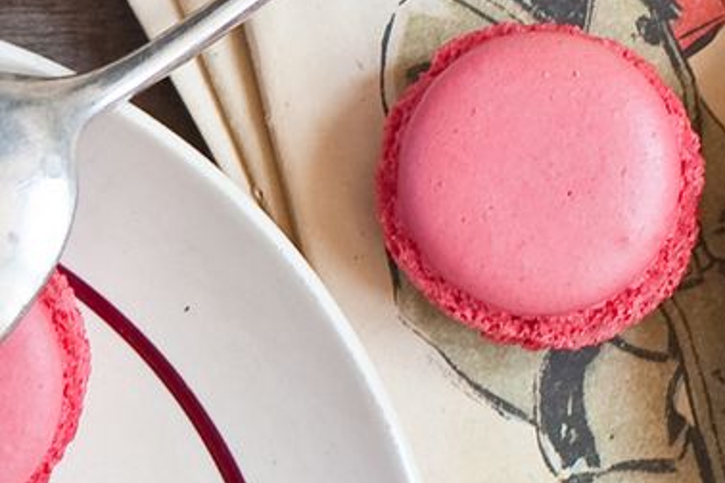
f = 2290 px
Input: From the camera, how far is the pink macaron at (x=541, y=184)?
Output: Roughly 31.0 cm.
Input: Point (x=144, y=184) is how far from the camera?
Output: 31.2 cm from the camera.
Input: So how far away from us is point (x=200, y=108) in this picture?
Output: It's 32.3 cm away.
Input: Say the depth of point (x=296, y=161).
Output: The camera is 32.5 cm from point (x=296, y=161).
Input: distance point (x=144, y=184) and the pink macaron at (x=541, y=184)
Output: Roughly 5.4 cm.
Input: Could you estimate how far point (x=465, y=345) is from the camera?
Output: That's 32.7 cm.
